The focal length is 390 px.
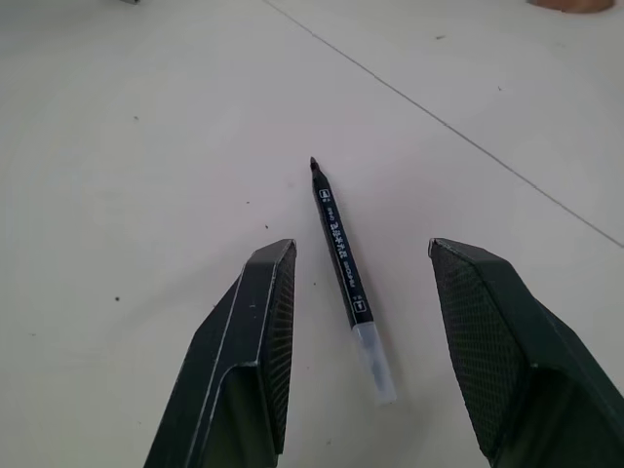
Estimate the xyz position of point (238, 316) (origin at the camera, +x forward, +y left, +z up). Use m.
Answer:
(0.067, 0.012, -0.015)

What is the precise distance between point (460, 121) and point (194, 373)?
24.9 cm

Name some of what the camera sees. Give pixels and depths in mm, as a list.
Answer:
- marker (341, 248): 185 mm

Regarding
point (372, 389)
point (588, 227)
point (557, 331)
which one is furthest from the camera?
point (588, 227)

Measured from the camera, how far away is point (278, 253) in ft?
0.276

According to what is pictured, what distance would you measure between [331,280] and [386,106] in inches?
5.55

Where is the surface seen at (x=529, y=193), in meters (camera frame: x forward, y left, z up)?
(0.221, -0.127, 0.023)

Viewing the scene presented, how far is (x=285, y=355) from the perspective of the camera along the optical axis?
0.077m

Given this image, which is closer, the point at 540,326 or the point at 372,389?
the point at 540,326

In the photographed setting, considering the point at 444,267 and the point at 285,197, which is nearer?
the point at 444,267

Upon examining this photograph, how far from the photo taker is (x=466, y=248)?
8.7cm

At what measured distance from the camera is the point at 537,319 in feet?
0.208

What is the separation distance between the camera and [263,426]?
67mm

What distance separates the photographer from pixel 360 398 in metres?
0.150

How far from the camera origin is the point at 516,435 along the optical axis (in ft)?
0.206

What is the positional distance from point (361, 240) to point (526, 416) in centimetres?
14.4

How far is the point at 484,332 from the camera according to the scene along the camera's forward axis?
0.229 ft
